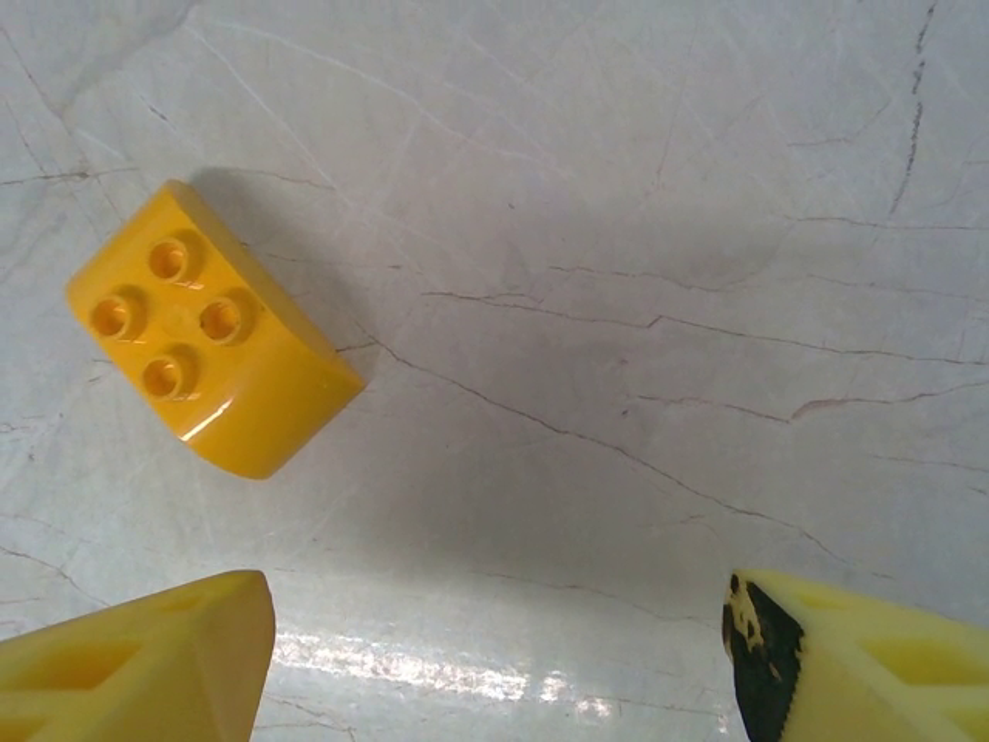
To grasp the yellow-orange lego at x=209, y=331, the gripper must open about 3.4 centimetres.
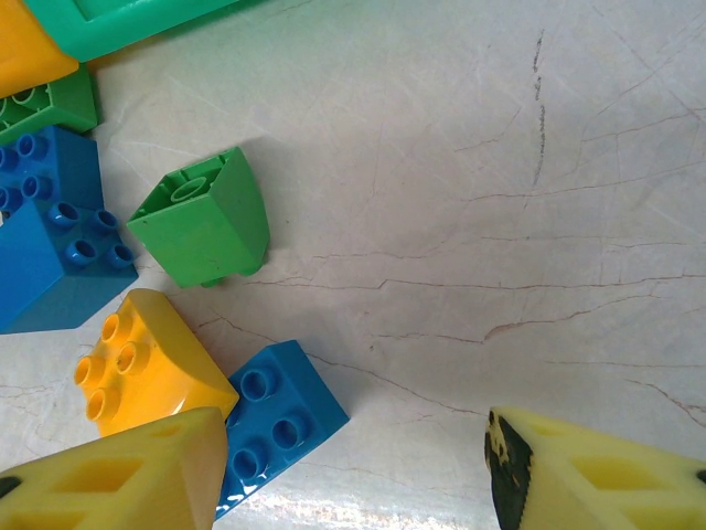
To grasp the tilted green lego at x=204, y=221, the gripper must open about 4.0 centimetres.
